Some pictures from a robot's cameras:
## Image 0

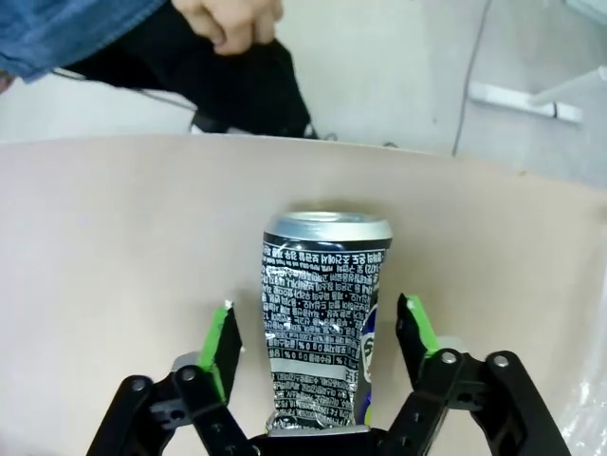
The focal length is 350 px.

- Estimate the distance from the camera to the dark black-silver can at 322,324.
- Looks like 12.7 centimeters.
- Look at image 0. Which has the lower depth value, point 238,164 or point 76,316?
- Point 238,164 is closer.
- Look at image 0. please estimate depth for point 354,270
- The camera is 12.3 centimeters from point 354,270.
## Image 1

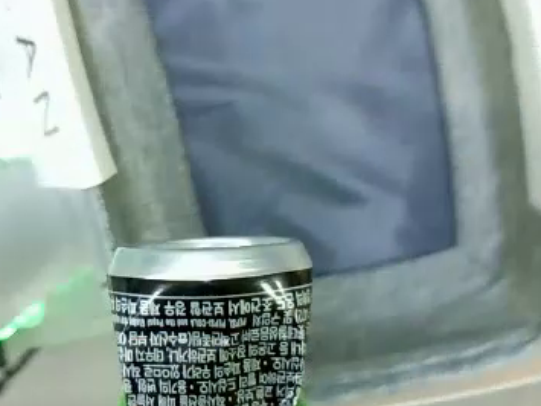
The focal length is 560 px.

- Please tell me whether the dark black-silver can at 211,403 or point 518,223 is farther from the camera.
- The farther one is point 518,223.
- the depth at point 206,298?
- About 10.7 centimeters.
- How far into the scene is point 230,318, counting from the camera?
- Point 230,318 sits about 10.8 centimeters away.
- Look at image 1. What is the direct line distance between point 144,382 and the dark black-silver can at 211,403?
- 1.5 centimeters or so.
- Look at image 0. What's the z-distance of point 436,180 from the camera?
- Around 15.0 centimeters.
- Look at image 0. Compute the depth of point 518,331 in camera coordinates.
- Roughly 14.5 centimeters.
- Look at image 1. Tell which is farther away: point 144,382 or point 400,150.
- Point 400,150 is deeper.
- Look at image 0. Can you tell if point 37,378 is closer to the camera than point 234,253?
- no
